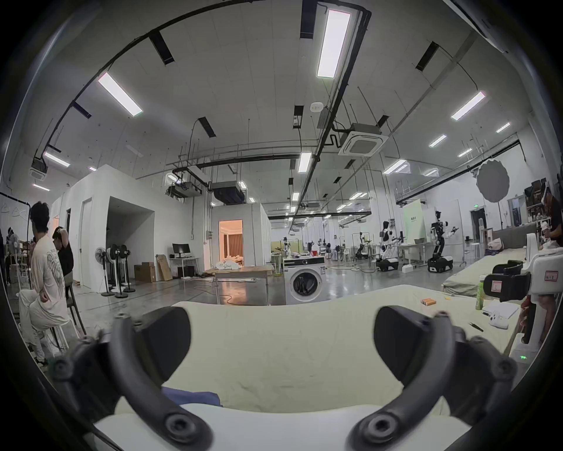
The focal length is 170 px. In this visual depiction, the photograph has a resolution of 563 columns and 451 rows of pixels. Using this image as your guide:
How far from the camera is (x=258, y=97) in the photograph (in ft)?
13.38

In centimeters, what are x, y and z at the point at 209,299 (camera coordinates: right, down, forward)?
(-156.3, 158.1, 313.5)

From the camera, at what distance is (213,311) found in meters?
1.01

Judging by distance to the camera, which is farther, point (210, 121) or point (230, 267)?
point (210, 121)

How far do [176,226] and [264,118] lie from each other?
5261 millimetres

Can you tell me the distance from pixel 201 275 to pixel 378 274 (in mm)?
6336

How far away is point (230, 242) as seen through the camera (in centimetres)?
756.9

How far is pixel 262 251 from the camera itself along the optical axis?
7237mm

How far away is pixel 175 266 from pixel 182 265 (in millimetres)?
442

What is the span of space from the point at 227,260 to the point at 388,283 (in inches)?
135.82

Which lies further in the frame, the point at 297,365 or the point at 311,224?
the point at 311,224

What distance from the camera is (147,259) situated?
14.230ft

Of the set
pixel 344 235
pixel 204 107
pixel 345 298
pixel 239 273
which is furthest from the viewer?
pixel 344 235

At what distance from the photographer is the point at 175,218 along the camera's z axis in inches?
227.30

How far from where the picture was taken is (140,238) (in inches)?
174.34

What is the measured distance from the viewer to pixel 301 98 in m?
4.20

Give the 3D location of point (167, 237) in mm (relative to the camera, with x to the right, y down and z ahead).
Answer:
(-4224, 440, 5202)

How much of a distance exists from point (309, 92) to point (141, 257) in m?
7.62

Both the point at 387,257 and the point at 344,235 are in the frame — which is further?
the point at 344,235

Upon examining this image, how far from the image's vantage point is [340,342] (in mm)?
583

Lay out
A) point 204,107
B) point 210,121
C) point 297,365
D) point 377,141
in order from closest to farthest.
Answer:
point 297,365 < point 377,141 < point 204,107 < point 210,121

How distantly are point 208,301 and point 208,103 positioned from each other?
5.49 m

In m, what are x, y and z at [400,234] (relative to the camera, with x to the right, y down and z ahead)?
(5.486, 0.402, 6.445)
